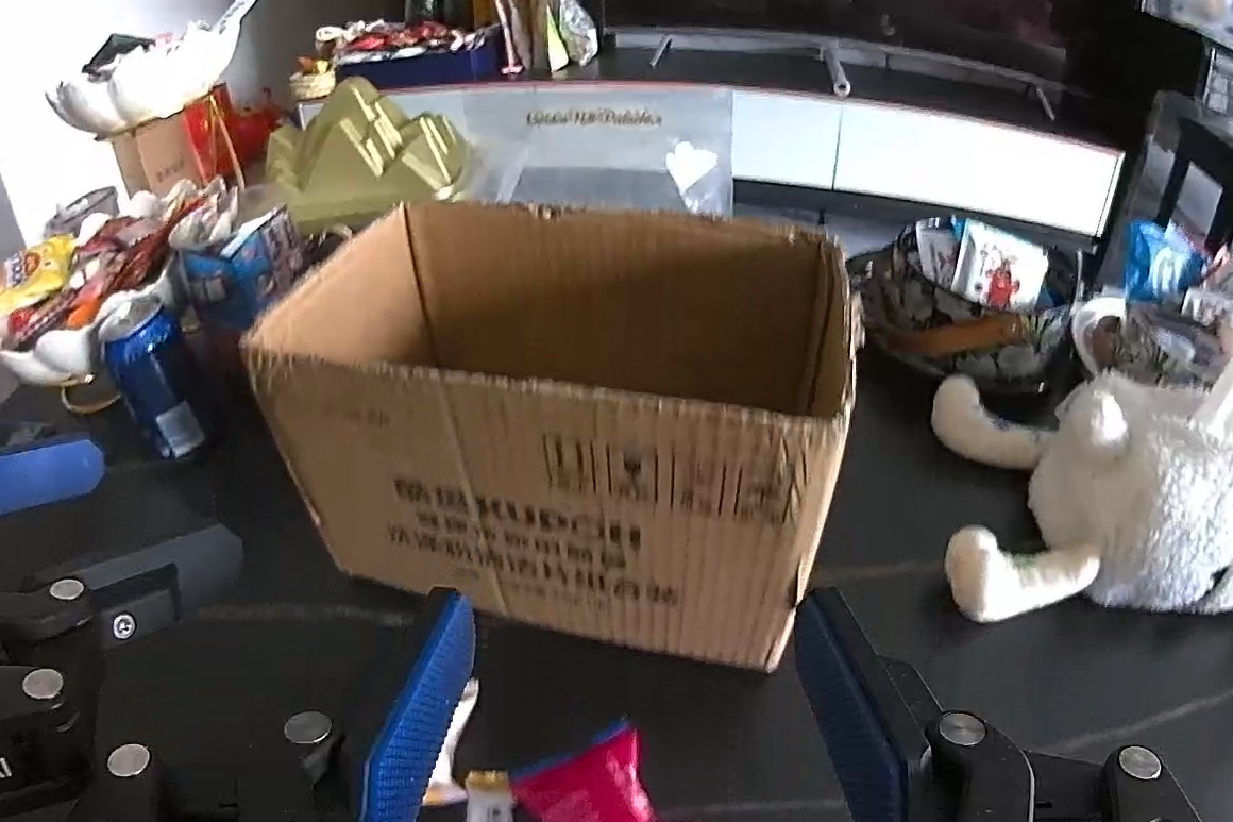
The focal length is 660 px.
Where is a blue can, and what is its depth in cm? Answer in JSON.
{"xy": [148, 358], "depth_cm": 34.2}
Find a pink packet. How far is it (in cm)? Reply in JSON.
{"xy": [591, 800], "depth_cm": 22.2}
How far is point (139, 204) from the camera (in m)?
0.509
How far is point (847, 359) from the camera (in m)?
0.211
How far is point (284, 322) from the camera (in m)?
0.255
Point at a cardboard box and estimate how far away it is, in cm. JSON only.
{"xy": [579, 421], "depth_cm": 20.3}
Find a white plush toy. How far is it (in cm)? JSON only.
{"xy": [1164, 498], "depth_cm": 24.6}
